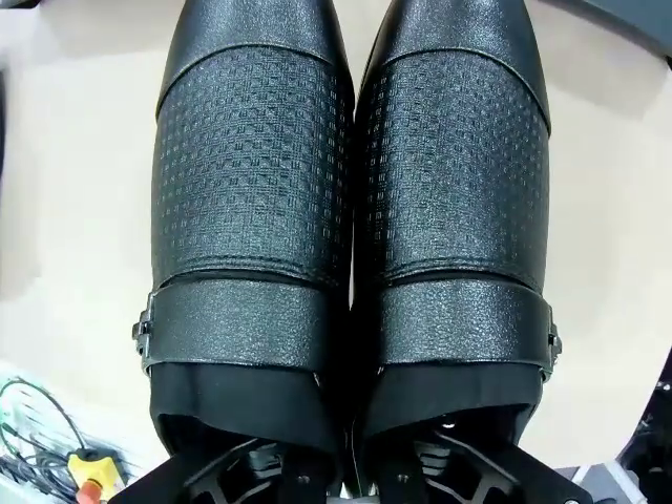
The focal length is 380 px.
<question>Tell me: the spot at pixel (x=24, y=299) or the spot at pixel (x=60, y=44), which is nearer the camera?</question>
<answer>The spot at pixel (x=60, y=44).</answer>
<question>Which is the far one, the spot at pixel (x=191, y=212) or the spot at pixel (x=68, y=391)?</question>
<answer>The spot at pixel (x=68, y=391).</answer>
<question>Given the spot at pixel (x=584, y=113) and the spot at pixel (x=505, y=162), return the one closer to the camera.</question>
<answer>The spot at pixel (x=505, y=162).</answer>
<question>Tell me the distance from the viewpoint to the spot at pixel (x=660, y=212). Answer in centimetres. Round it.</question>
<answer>26 centimeters.</answer>
